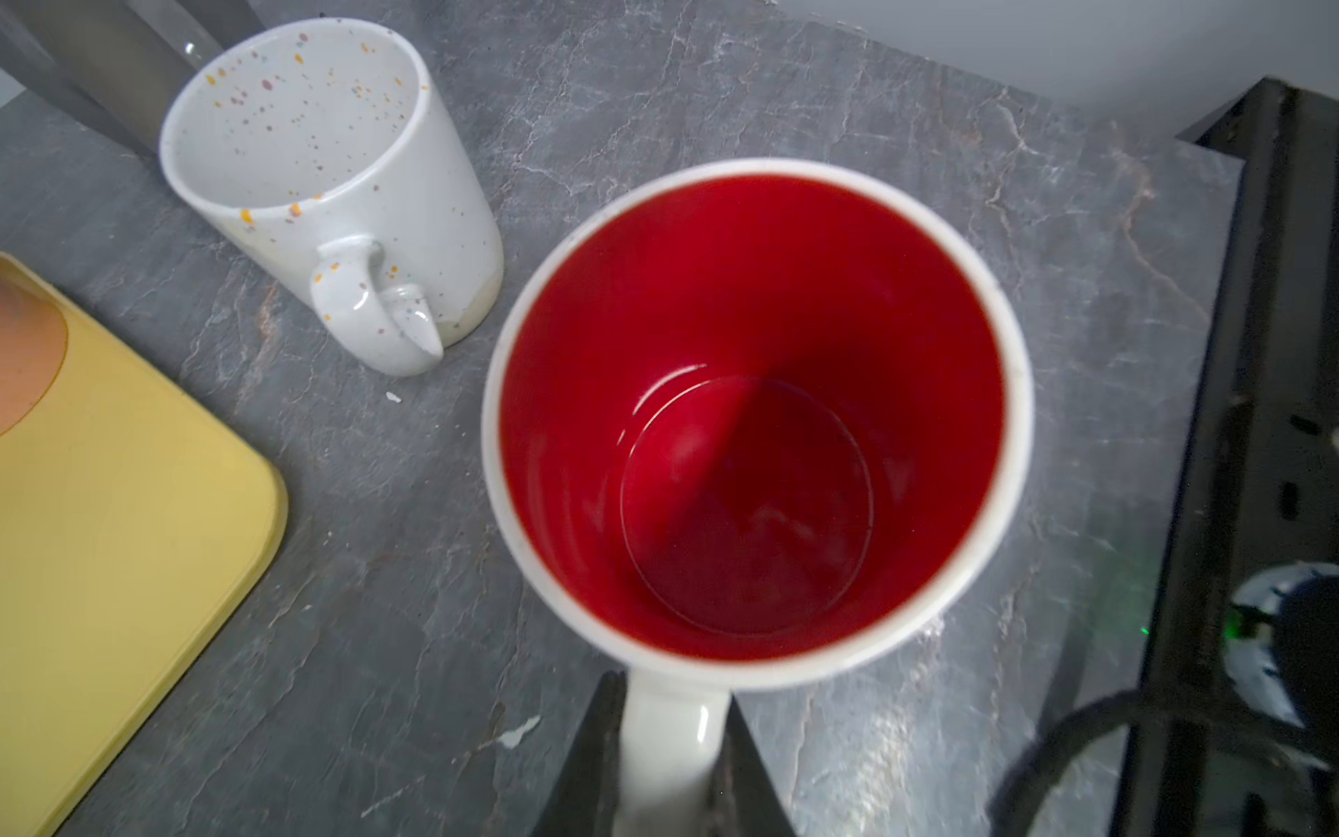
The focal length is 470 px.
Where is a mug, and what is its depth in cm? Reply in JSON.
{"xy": [309, 144], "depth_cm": 20.0}
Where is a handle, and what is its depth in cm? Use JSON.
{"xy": [671, 734], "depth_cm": 6.8}
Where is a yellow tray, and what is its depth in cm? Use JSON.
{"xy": [141, 501], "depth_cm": 20.8}
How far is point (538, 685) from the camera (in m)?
0.18
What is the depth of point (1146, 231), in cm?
23.8
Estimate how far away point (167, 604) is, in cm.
19.2
